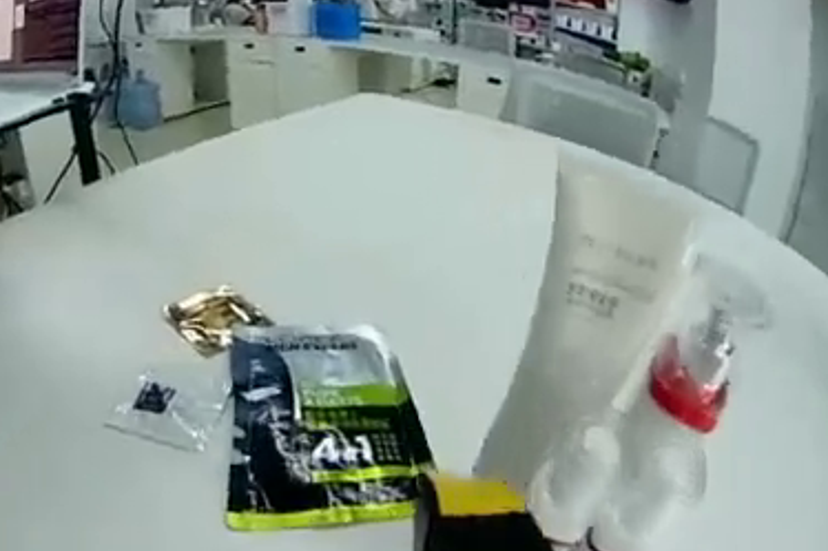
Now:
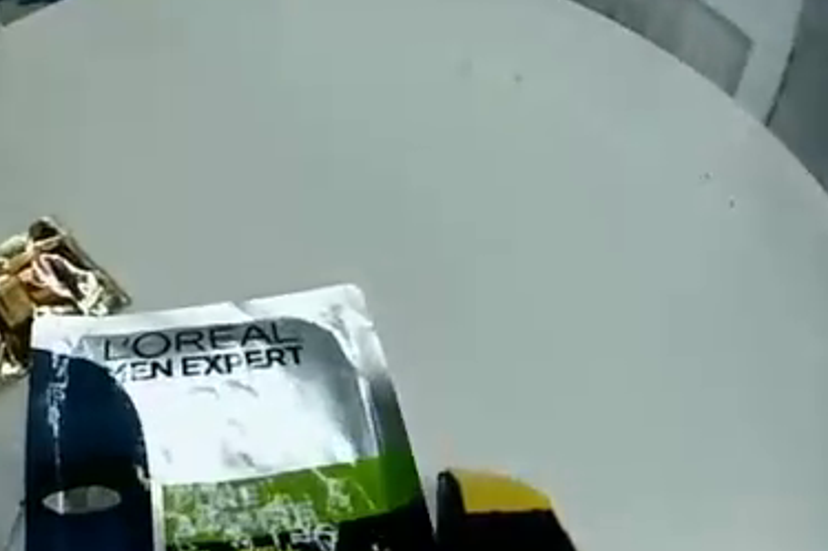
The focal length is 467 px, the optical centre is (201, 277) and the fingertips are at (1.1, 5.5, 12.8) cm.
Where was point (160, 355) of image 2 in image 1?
[293, 342]
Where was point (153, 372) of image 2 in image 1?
[290, 348]
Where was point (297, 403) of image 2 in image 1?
[356, 363]
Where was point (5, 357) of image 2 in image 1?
[212, 342]
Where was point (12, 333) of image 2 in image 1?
[214, 332]
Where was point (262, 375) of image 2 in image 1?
[339, 352]
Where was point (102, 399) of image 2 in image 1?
[268, 357]
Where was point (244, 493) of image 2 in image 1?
[334, 391]
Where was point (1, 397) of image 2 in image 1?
[211, 357]
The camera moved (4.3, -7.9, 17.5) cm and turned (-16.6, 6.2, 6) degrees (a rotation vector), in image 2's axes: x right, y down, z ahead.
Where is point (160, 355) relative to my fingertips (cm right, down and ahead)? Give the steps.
Same point in image 1: (293, 342)
Lens distortion: small
With the camera's turn undone = (293, 342) rotated by (16.6, -6.2, -6) degrees = (241, 199)
Parallax in y = 199 − 355 = -156 px
Pixels from centre = 199 − 277 = -78 px
Depth = (focal length × move down − pixels from centre × move ahead) ÷ parallax = (467 × (-7.9) − (-78) × 17.5) ÷ (-156) = (-3689.3 − (-1365)) ÷ (-156) = -2324.3 ÷ (-156) = 14.9 cm
Right of the camera = (x − centre x) × depth ÷ focal length = (160 − 201) × 14.9 ÷ 467 = -1.3 cm
Down from the camera = (y − centre y) × depth ÷ focal length = (355 − 277) × 14.9 ÷ 467 = 2.5 cm
From the fingertips = (right, down, depth) − fingertips = (-1.3, 2.5, 14.9) − (1.1, 5.5, 12.8) = (-2.4, -3.0, 2.1) cm
Between the fingers? no
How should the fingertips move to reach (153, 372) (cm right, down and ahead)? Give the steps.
Same point in image 1: (290, 348)
Lens distortion: small
With the camera's turn undone = (290, 348) rotated by (16.6, -6.2, -6) degrees = (238, 205)
Parallax in y = 205 − 372 = -167 px
Pixels from centre = 205 − 277 = -72 px
Depth = (focal length × move down − pixels from centre × move ahead) ÷ parallax = (467 × (-7.9) − (-72) × 17.5) ÷ (-167) = (-3689.3 − (-1260)) ÷ (-167) = -2429.3 ÷ (-167) = 14.5 cm
Right of the camera = (x − centre x) × depth ÷ focal length = (153 − 201) × 14.5 ÷ 467 = -1.5 cm
Down from the camera = (y − centre y) × depth ÷ focal length = (372 − 277) × 14.5 ÷ 467 = 2.9 cm
From the fingertips = (right, down, depth) − fingertips = (-1.5, 2.9, 14.5) − (1.1, 5.5, 12.8) = (-2.6, -2.6, 1.7) cm
Between the fingers? no
